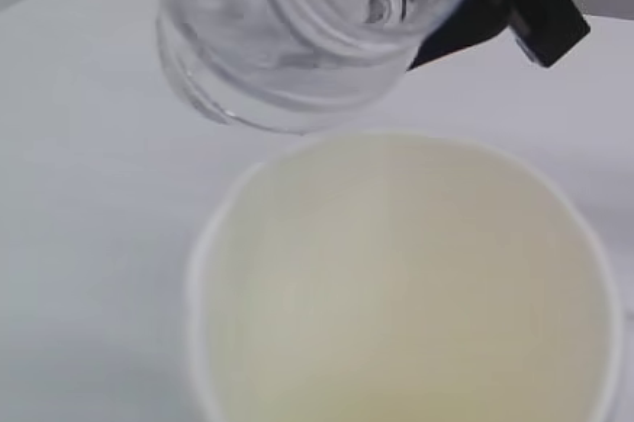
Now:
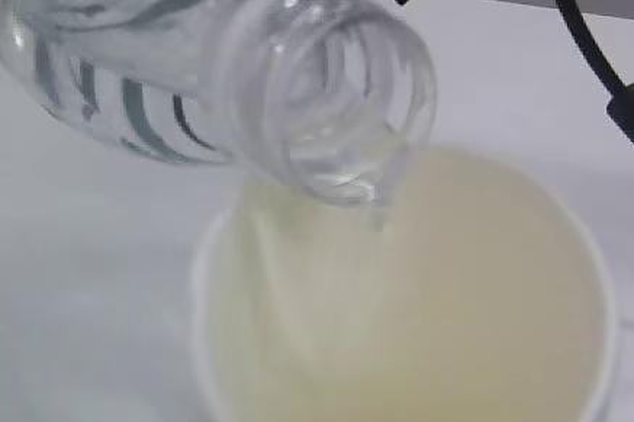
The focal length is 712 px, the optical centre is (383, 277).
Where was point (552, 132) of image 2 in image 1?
[630, 143]
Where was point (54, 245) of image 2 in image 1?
[163, 248]
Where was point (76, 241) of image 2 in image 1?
[182, 245]
